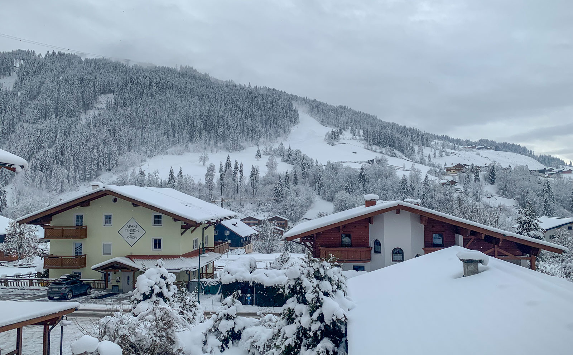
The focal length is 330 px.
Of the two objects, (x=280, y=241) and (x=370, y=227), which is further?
(x=280, y=241)

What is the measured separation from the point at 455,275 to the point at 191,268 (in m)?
21.1

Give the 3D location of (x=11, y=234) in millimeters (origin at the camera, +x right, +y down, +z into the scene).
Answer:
(-34747, 7185, 41531)

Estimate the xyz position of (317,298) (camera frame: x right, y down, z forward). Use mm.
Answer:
(751, 2904, 7859)

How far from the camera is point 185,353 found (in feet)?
36.2

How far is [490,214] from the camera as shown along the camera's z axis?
47281mm

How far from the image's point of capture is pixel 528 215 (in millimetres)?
35594

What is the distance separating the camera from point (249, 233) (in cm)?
6769

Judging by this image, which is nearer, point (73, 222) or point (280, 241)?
point (73, 222)

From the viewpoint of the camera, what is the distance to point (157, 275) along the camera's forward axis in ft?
41.1

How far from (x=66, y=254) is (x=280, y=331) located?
2688 cm

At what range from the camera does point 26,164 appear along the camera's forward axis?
929 cm

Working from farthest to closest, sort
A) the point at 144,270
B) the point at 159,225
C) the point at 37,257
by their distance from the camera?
the point at 37,257 > the point at 159,225 > the point at 144,270

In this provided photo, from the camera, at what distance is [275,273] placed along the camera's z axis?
2223 cm

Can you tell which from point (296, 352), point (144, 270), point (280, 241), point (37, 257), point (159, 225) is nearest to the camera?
point (296, 352)

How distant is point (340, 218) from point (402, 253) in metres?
4.73

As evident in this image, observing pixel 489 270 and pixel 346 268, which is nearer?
pixel 489 270

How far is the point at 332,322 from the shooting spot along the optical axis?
25.3 ft

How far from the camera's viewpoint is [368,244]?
22.2 metres

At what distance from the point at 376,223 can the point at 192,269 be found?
14.5m

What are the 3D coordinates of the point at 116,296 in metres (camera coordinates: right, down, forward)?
(-12.87, 8.97, 24.80)

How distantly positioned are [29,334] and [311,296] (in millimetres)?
15862

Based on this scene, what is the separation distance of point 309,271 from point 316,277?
0.26 meters
